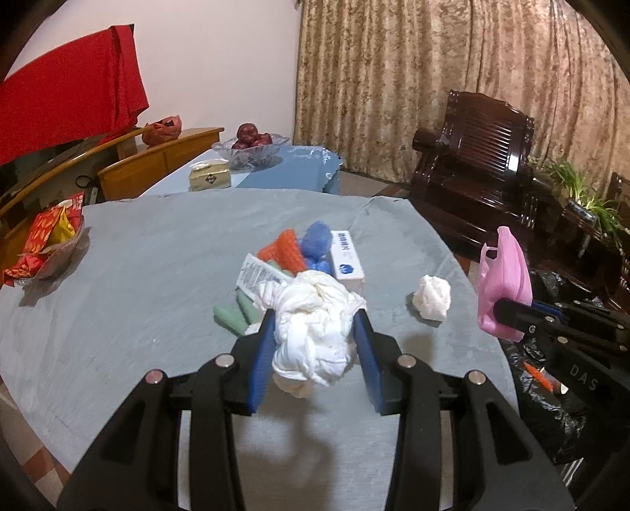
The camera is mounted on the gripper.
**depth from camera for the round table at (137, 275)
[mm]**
Around 332 millimeters

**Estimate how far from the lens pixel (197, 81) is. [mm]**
Around 1287 millimeters

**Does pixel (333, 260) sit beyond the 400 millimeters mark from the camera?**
No

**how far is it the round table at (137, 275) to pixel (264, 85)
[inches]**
Around 88.0 inches

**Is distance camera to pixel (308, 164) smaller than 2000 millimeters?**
Yes

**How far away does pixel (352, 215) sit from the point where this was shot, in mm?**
Around 485 millimeters

